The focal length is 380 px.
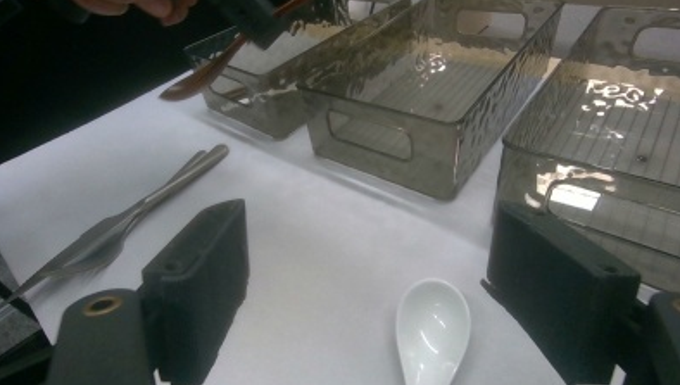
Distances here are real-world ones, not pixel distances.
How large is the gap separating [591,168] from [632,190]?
2.3cm

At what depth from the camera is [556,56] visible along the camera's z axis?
0.461 m

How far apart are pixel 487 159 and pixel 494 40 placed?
19.9cm

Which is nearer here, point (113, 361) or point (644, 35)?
point (113, 361)

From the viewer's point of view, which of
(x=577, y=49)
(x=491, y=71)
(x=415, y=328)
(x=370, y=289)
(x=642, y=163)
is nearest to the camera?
(x=415, y=328)

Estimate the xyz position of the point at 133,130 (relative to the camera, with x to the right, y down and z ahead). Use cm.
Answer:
(-26.4, -8.0, 47.6)

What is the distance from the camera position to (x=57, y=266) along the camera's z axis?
0.304 meters

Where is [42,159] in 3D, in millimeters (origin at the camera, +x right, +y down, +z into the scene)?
(-366, -40, 453)

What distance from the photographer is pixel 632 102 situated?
1.212 ft

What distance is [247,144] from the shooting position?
16.33 inches

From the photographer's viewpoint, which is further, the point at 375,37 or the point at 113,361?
the point at 375,37

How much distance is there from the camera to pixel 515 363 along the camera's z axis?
21.1 centimetres

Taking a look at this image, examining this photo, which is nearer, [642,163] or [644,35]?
[642,163]

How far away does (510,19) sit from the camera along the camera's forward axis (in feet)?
1.422

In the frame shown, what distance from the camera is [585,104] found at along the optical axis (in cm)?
37.8

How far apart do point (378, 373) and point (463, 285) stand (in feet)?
0.267

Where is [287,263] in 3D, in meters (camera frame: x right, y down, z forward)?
(-0.040, 0.054, 0.286)

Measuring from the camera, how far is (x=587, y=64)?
39.4 cm

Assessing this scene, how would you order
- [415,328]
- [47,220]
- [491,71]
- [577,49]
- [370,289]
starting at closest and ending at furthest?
1. [415,328]
2. [370,289]
3. [577,49]
4. [47,220]
5. [491,71]

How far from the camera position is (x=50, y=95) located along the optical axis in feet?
2.366

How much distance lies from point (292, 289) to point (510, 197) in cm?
16.4

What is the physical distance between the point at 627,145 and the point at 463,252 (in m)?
0.190

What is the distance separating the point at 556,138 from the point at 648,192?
6.43 inches
